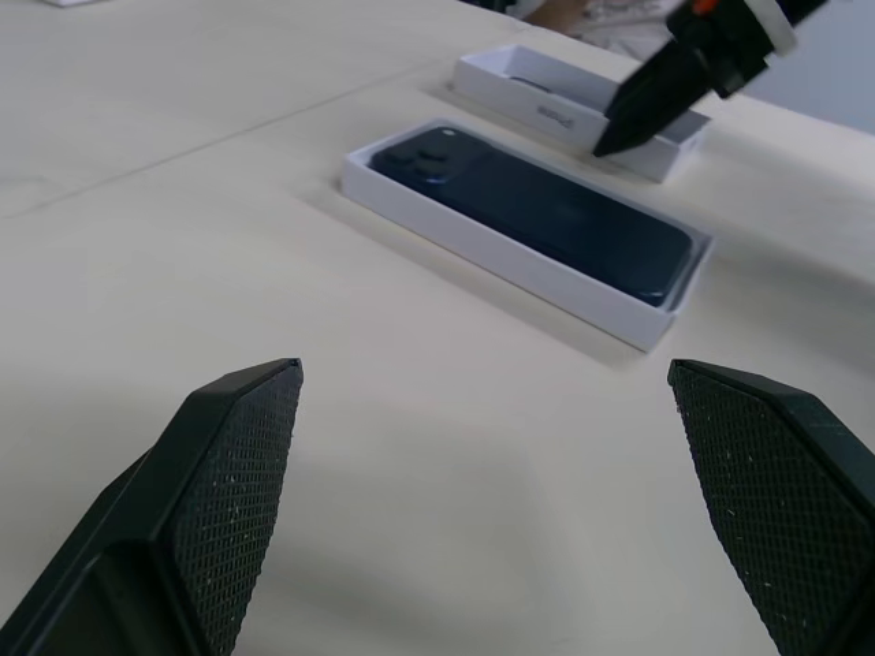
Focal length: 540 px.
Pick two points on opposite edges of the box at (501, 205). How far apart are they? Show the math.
Physical size ~ 17.0 cm
Edges: (376, 143), (687, 298)
Size in the image = sqrt((687 - 376)**2 + (298 - 143)**2) = 347 px
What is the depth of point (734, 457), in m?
0.081
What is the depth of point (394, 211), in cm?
26.3
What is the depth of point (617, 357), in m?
0.230
